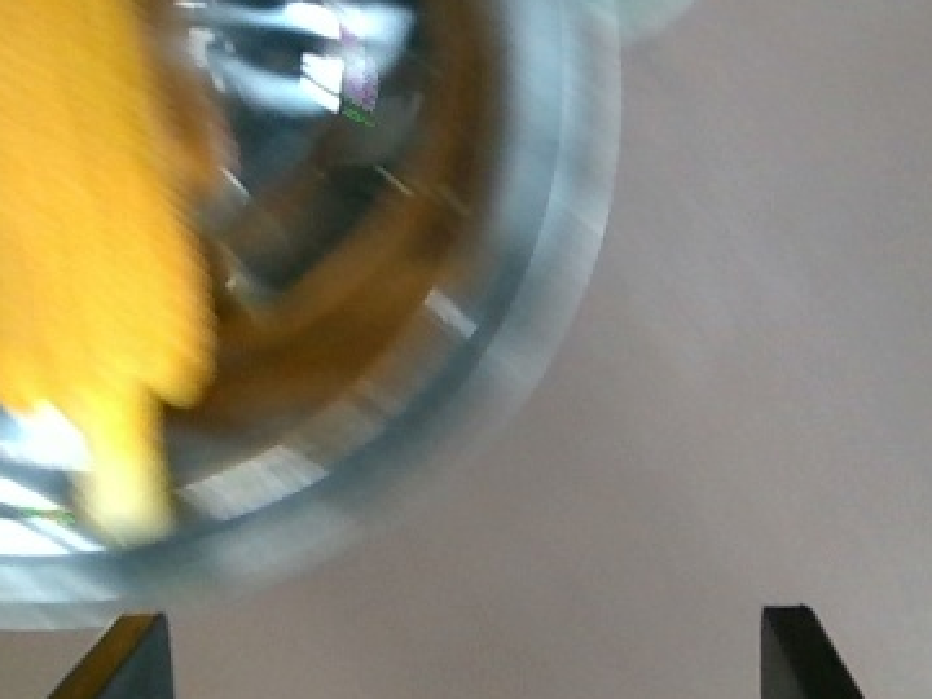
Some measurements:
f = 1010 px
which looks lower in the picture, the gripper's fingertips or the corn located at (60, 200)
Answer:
the gripper's fingertips
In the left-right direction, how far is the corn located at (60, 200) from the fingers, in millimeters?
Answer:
95 millimeters to the left
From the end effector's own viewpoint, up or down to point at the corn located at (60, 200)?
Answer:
up
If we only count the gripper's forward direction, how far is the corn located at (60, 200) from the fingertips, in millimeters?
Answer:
68 millimeters
